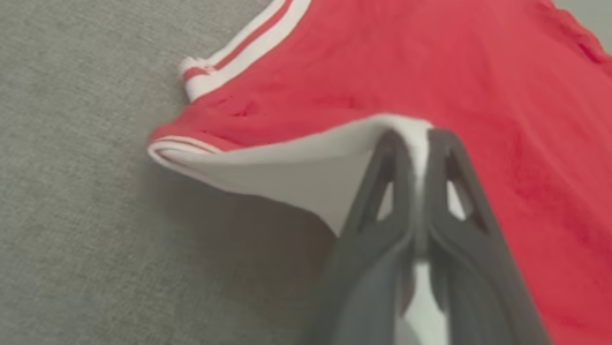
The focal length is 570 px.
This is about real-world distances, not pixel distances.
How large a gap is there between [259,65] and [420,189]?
0.160 meters

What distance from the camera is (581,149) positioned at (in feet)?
0.986

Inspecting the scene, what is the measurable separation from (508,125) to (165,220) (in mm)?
172

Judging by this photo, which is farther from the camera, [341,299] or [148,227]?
[148,227]

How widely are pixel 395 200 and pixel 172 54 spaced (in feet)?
0.535

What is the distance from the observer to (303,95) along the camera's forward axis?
236 millimetres

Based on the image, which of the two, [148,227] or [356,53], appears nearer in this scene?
[148,227]

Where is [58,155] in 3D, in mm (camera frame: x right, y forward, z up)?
(-76, 195, 6)

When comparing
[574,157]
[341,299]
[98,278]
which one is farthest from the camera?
[574,157]

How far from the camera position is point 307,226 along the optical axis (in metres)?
0.215

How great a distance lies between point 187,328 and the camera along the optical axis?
0.185 meters

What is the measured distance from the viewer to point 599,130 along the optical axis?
0.320 meters

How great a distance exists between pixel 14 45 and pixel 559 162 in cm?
24.3

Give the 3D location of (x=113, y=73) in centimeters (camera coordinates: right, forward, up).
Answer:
(-6.7, 21.6, 3.6)

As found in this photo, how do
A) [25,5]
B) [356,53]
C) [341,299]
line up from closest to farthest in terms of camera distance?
[341,299] → [25,5] → [356,53]

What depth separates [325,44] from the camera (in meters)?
0.262

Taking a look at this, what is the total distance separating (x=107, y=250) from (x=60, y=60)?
0.232 feet

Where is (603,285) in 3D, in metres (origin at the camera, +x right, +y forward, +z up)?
(0.139, 0.251, -0.055)

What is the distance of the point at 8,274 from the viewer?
176 millimetres

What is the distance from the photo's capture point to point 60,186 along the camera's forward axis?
0.626ft

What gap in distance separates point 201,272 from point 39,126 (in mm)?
69

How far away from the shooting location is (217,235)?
0.201 m

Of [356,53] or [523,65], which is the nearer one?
[356,53]
